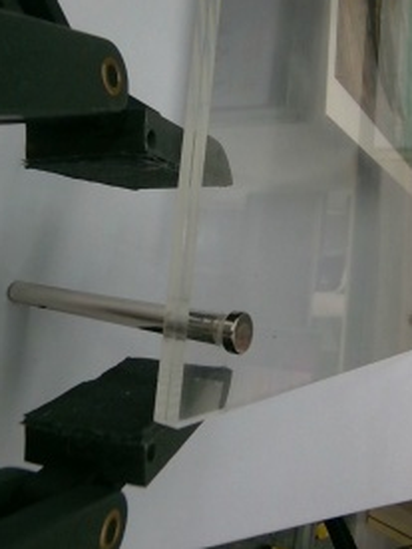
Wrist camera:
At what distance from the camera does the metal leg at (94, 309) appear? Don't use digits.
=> Four inches.
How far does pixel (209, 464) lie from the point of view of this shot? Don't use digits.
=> Seven inches.
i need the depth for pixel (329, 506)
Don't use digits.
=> Nine inches.
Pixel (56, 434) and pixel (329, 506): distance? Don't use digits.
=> Seven inches.
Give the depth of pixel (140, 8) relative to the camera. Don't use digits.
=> Five inches.
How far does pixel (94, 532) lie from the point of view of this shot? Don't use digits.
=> Three inches.
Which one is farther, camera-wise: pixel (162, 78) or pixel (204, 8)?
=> Pixel (162, 78).
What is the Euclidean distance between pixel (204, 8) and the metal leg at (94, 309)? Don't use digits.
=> Three inches.
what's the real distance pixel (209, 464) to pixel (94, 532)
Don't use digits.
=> Four inches.
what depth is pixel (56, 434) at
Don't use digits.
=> Three inches.
